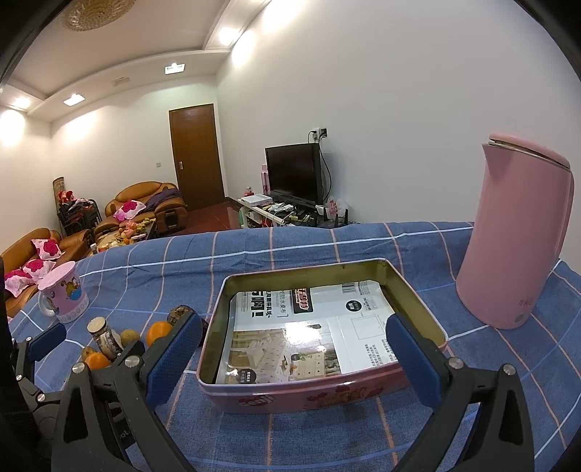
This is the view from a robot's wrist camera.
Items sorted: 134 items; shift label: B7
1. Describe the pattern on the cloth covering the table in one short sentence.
The blue cloth has a pattern of crossing light and brownish lines.
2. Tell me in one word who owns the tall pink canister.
Unknown
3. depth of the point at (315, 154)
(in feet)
The point at (315, 154) sits 4.7 ft from the camera.
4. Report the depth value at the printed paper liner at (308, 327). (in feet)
In this image, the depth of the printed paper liner at (308, 327) is roughly 0.8 ft.
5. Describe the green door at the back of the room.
The door at the back of the room is brown, not green.
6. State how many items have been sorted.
134 items
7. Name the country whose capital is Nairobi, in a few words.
Kenya
